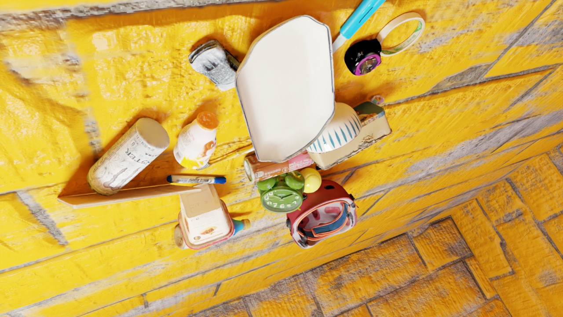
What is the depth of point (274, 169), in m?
0.842
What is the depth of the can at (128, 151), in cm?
62.8
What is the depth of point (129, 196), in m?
0.705
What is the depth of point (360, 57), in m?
0.645
